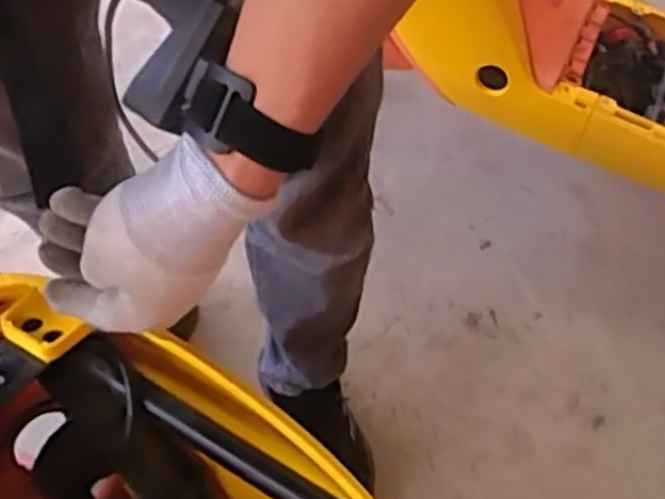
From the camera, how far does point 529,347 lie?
1064 millimetres

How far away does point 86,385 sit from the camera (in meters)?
0.491

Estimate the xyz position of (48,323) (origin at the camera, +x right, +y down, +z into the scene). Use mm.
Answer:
(-163, 42, 469)

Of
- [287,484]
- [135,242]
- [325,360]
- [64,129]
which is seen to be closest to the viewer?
[135,242]

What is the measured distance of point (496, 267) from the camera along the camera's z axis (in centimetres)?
113.6

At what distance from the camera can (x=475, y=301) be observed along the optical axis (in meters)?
1.110

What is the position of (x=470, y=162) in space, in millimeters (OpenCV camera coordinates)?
(236, -147, 1259)

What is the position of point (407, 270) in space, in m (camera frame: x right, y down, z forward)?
(0.119, 0.030, 1.153)

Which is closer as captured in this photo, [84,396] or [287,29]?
[287,29]

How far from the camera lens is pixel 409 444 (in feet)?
3.415

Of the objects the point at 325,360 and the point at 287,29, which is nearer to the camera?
the point at 287,29

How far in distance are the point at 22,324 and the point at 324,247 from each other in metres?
0.245

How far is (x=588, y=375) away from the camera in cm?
102.7

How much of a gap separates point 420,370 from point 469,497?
17.8 cm

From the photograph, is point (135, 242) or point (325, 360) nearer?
point (135, 242)

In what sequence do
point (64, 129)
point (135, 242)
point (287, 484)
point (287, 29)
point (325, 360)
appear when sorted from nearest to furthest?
point (287, 29)
point (135, 242)
point (287, 484)
point (64, 129)
point (325, 360)

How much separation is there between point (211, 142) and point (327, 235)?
11.35 inches

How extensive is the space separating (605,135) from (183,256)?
707 mm

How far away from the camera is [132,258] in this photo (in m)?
0.370

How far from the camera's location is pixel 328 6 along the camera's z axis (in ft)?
0.989

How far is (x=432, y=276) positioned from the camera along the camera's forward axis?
114.1cm

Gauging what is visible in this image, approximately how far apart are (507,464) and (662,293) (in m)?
0.352

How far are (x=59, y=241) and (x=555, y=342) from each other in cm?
79.6
